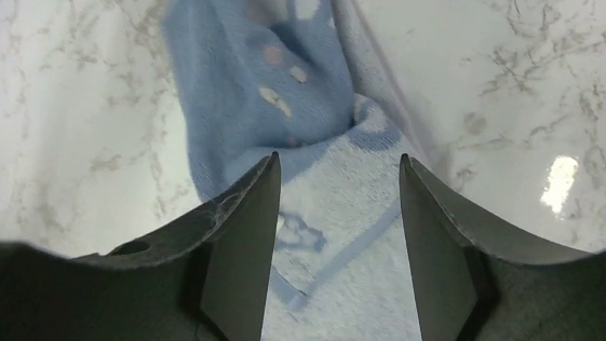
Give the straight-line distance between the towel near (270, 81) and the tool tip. Estimated at 0.117 m.
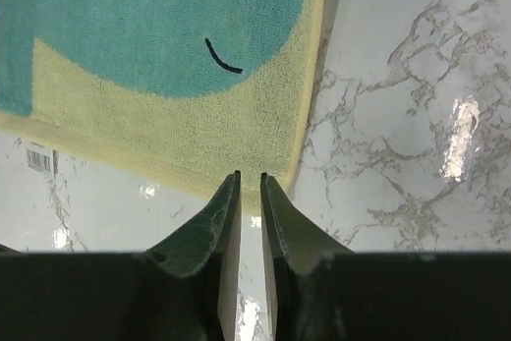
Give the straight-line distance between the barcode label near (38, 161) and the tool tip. Estimated at 0.215 m.
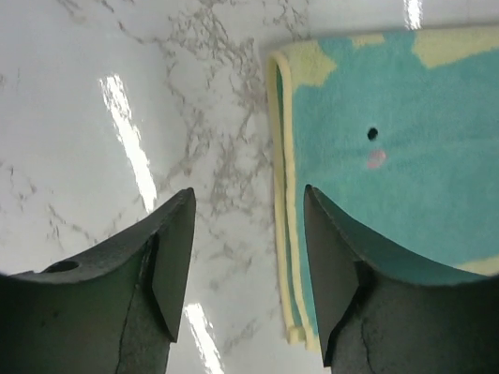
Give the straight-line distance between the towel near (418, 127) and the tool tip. Estimated at 0.156 m.
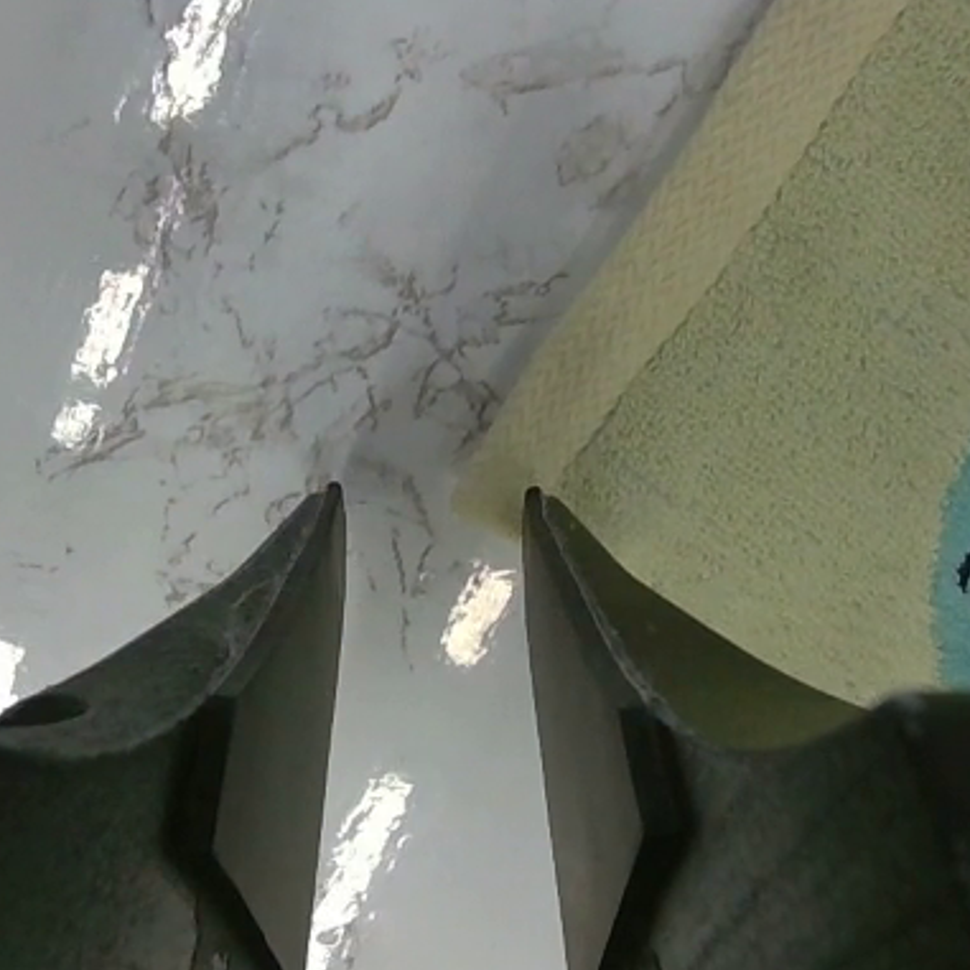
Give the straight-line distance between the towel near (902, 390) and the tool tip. Estimated at 0.074 m.
